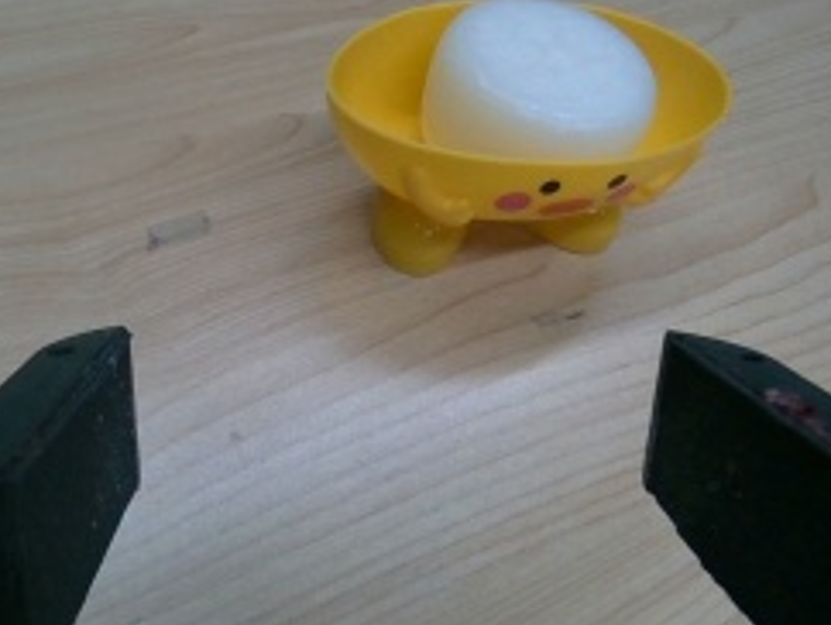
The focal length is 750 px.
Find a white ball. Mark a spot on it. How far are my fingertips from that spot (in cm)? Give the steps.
Where the fingertips would meet: at (383, 383), depth ≈ 11.4 cm
White ball: at (540, 84), depth ≈ 20.2 cm
Forward = object depth − fingertip depth = 20.2 − 11.4 = 8.8 cm
Right of the fingertips ≈ 5.1 cm
Down from the fingertips ≈ -7.5 cm
Total distance = √(forward² + right² + down²) = √(8.8² + 5.1² + (-7.5)²) = 12.6 cm
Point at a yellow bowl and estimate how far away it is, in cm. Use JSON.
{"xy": [448, 187], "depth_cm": 20.4}
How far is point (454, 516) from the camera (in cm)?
19.8
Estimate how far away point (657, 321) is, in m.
0.245
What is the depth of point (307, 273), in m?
0.238
